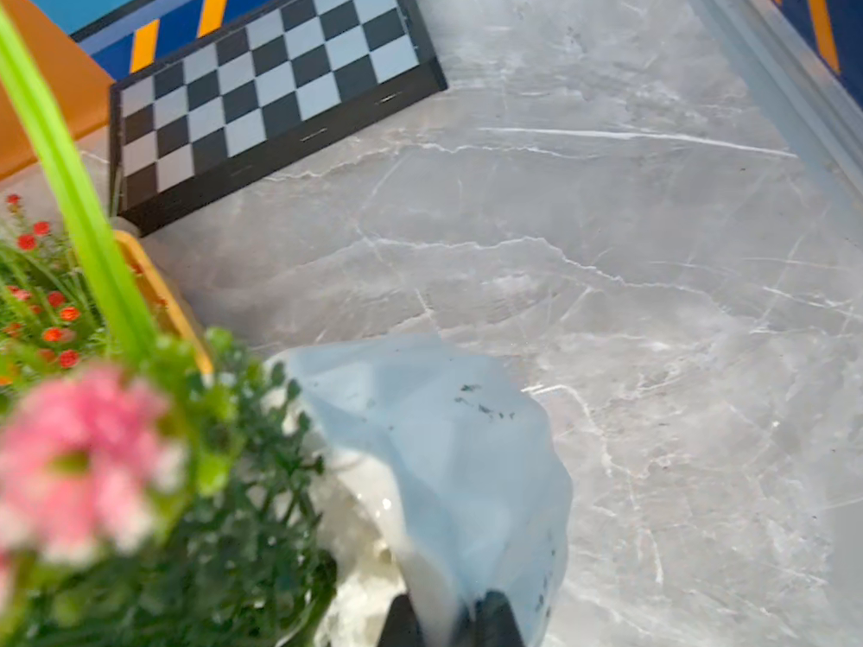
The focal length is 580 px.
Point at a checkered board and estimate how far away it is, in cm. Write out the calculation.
Location: (322, 63)
Opposite edges: (111, 162), (417, 13)
Size in pixels = sqrt((417 - 111)**2 + (162 - 13)**2) = 340 px
True size ~ 31.2 cm
Distance = focal length * true size / size in pixels = 580 * 31.2 / 340 = 53.2 cm
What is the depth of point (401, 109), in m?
0.512
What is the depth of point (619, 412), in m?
0.368
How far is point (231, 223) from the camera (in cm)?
52.4
